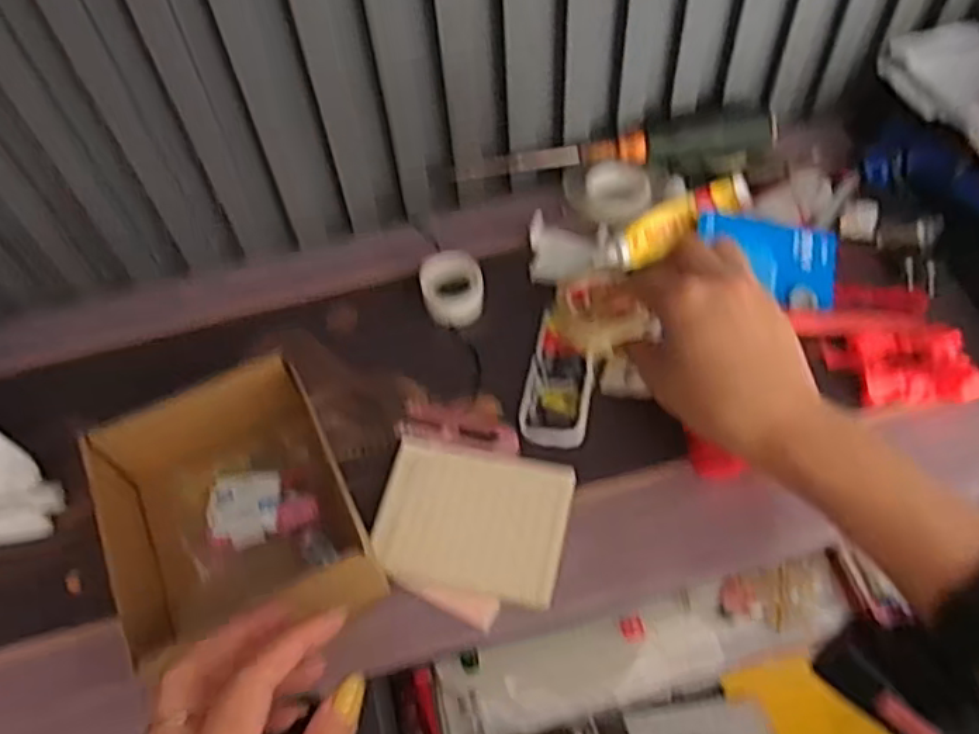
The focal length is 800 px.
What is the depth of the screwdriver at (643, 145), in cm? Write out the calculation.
Opposite edges: (457, 179), (777, 133)
Real span parallel to the image plane: about 21.6 cm
Apparent span = sqrt((777 - 457)^2 + (179 - 133)^2) = 323 px
Distance from the camera = focal length * real span / apparent span = 800 * 21.6 / 323 = 53.5 cm
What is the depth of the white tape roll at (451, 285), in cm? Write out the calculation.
Opposite edges: (453, 250), (453, 330)
Real span parallel to the image plane: about 5.0 cm
Apparent span = 330 - 250 = 80 px
Distance from the camera = focal length * real span / apparent span = 800 * 5.0 / 80 = 50.0 cm
